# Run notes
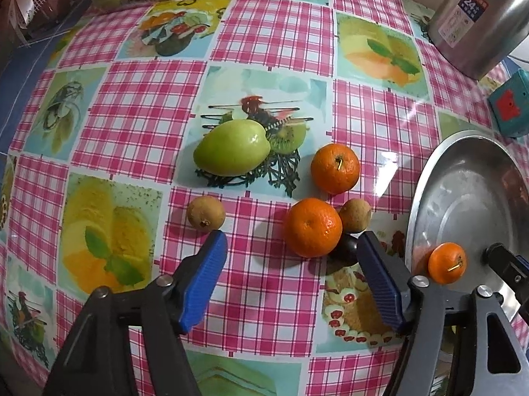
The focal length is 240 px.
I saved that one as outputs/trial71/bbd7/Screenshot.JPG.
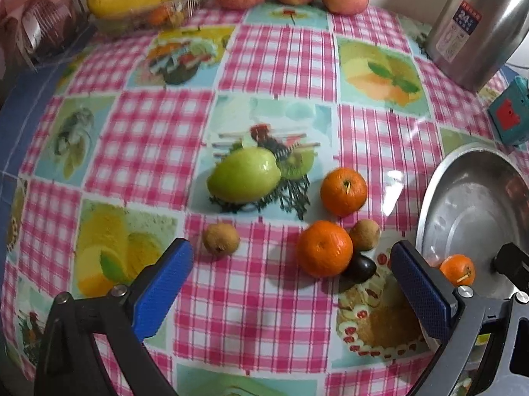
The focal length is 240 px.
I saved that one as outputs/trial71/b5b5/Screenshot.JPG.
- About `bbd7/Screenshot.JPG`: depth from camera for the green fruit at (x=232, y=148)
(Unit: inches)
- ~6.0 in.
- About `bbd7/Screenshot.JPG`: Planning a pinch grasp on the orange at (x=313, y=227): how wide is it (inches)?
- ~1.5 in.
